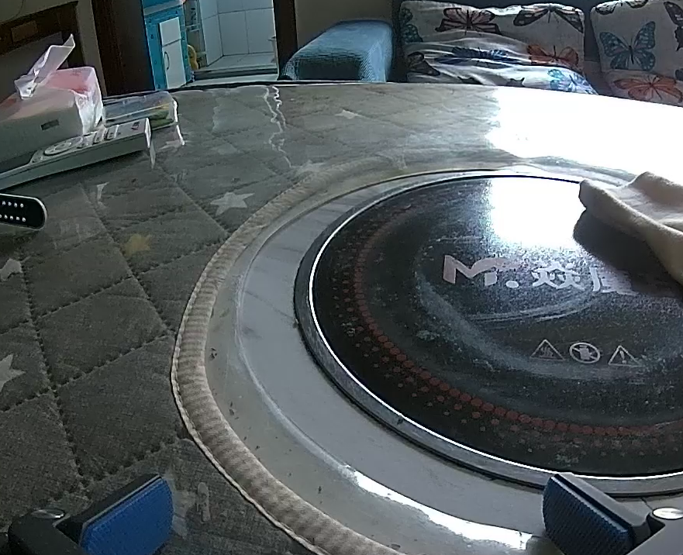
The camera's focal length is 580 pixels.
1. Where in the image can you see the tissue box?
column 49, row 108
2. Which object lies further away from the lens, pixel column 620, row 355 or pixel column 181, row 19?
pixel column 181, row 19
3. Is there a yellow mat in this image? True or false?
false
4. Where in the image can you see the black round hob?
column 495, row 325
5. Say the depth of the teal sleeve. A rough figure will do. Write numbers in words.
not found
